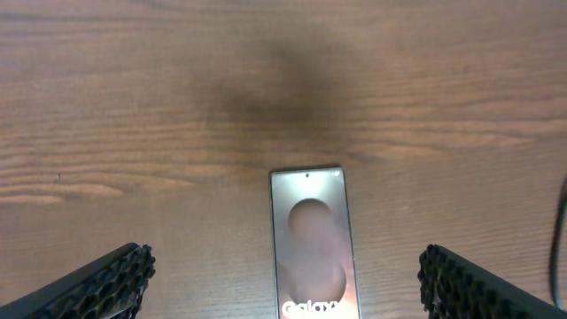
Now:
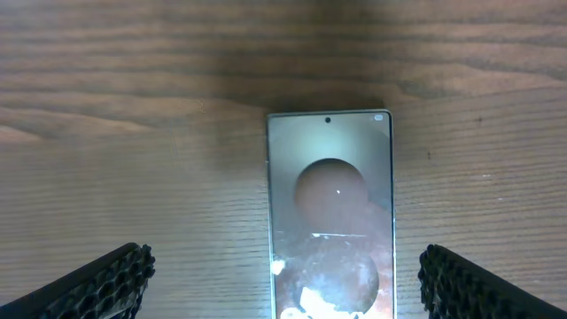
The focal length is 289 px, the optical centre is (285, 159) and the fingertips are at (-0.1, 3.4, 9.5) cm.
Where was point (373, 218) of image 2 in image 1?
[338, 235]
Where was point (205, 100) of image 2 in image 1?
[232, 166]
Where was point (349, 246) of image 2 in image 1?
[325, 255]
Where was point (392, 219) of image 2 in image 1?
[349, 235]
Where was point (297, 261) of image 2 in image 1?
[291, 267]
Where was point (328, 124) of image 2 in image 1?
[307, 177]
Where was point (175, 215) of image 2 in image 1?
[210, 241]
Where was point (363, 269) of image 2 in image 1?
[335, 271]
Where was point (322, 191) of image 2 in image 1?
[306, 219]
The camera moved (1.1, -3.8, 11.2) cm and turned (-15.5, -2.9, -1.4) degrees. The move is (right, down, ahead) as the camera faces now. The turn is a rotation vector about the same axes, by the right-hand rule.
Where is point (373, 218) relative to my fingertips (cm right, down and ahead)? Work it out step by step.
Match in image 1: (338, 235)
Lens distortion: small
Without the rotation = (338, 235) rotated by (15.5, 2.9, 1.4) degrees = (350, 157)
Shift in y = 157 - 218 = -61 px
Pixels from centre = 157 - 159 = -2 px
Depth = (focal length × move down - pixels from centre × move ahead) / shift = (289 × (-3.8) - (-2) × 11.2) / (-61) = (-1098.2 - (-22.4)) / (-61) = -1075.8 / (-61) = 17.6 cm
Right of the camera = (x - centre x) × depth / focal length = (373 - 285) × 17.6 / 289 = 5.4 cm
Down from the camera = (y - centre y) × depth / focal length = (218 - 159) × 17.6 / 289 = 3.6 cm
From the fingertips = (right, down, depth) - fingertips = (5.4, 3.6, 17.6) - (-0.1, 3.4, 9.5) = (5.5, 0.2, 8.1) cm
If I closed now, would that point be between the fingertips? no
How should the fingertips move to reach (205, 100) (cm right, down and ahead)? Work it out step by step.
Match in image 1: (232, 166)
Lens distortion: small
Without the rotation = (232, 166) rotated by (15.5, 2.9, 1.4) degrees = (246, 85)
Shift in x = 246 - 205 = 41 px
Pixels from centre = 246 - 285 = -39 px
Depth = (focal length × move right - pixels from centre × move ahead) / shift = (289 × 1.1 - (-39) × 11.2) / 41 = (317.9 - (-436.8)) / 41 = 754.7 / 41 = 18.4 cm
Right of the camera = (x - centre x) × depth / focal length = (205 - 285) × 18.4 / 289 = -5.1 cm
Down from the camera = (y - centre y) × depth / focal length = (100 - 159) × 18.4 / 289 = -3.8 cm
From the fingertips = (right, down, depth) - fingertips = (-5.1, -3.8, 18.4) - (-0.1, 3.4, 9.5) = (-5.0, -7.2, 8.9) cm
If I closed now, would that point be between the fingertips? no
